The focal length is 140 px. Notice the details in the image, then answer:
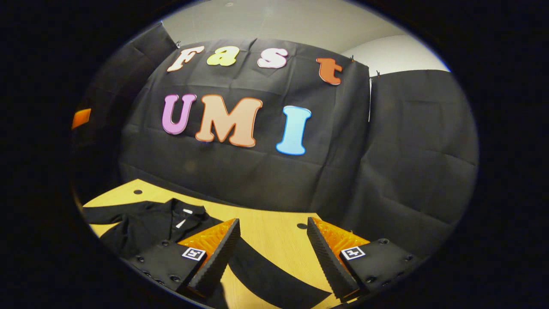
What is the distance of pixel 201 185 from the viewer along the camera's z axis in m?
0.777

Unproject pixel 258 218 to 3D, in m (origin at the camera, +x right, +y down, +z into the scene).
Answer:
(-0.063, 0.262, 0.615)

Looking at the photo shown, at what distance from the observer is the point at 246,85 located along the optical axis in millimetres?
680

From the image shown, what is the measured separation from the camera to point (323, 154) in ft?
2.492

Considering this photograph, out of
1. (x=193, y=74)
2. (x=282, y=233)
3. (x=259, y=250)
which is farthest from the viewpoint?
(x=193, y=74)

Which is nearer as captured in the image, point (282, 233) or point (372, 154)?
point (282, 233)

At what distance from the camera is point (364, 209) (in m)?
0.762

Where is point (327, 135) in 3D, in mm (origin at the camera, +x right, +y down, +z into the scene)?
(312, -211, 744)

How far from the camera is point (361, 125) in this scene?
76.4 centimetres

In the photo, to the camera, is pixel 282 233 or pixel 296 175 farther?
pixel 296 175

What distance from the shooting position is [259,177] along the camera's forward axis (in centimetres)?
76.7

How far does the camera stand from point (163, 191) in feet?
1.973

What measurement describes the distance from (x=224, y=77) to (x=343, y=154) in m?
0.910

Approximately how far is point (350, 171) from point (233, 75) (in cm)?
99.6

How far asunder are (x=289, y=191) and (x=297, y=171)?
13.6 centimetres

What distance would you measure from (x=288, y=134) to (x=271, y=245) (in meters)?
0.603

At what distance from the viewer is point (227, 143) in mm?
733
